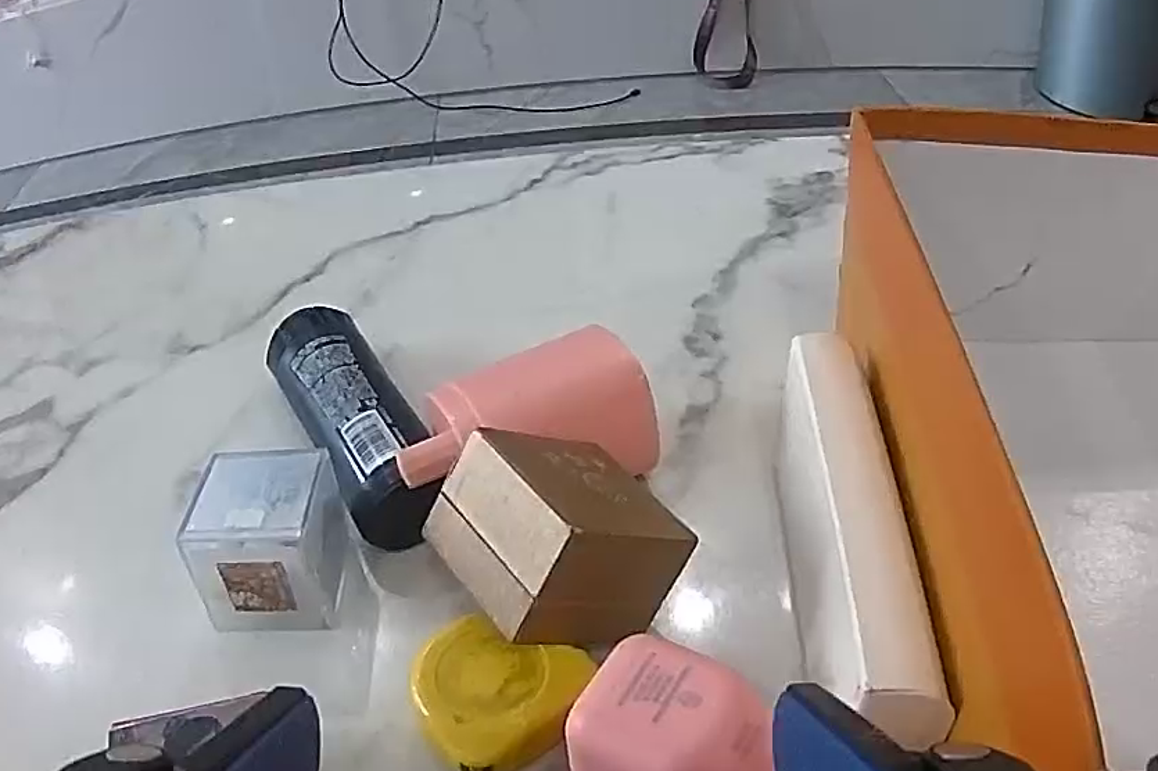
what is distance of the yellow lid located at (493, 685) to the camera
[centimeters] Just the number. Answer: 30.5
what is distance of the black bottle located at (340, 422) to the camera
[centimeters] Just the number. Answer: 38.9
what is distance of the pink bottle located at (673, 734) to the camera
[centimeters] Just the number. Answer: 26.2
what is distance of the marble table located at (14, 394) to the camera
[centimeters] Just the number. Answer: 47.9
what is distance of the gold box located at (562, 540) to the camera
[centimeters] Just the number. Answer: 28.7
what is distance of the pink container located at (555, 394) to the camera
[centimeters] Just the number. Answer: 35.6
